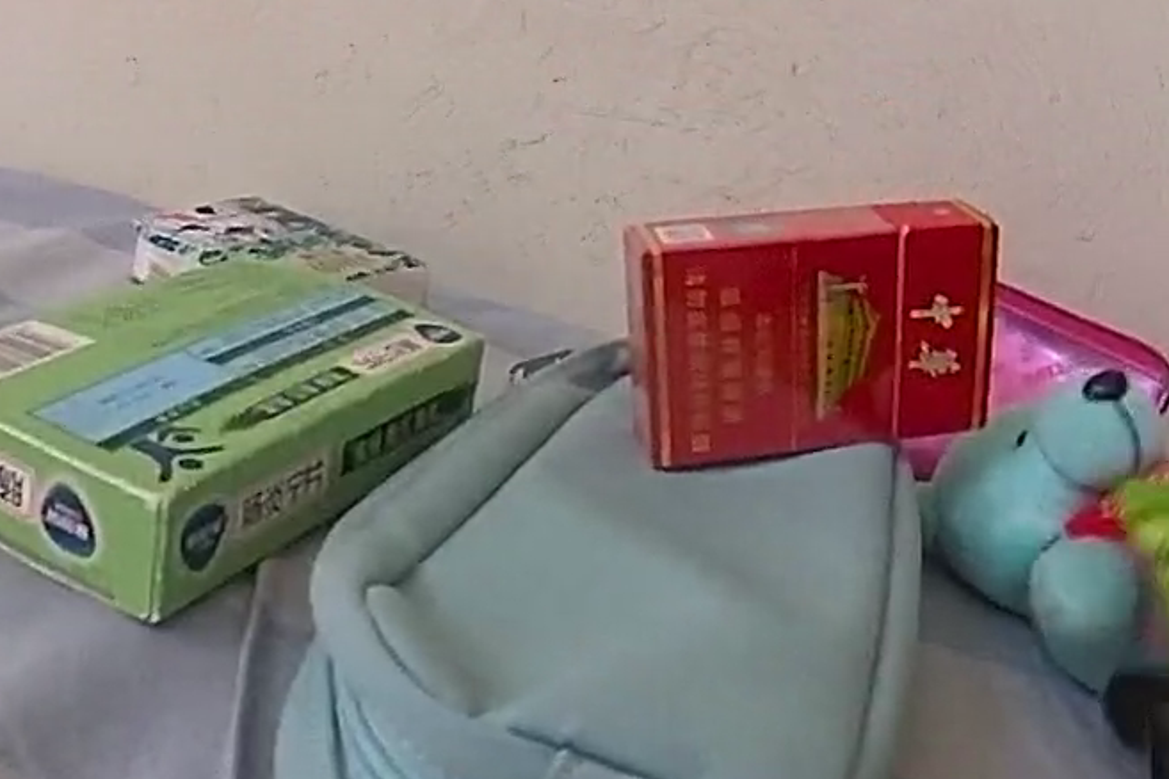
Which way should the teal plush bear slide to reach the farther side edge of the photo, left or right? left
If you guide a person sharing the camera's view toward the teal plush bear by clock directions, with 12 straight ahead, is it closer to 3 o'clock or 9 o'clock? 3 o'clock
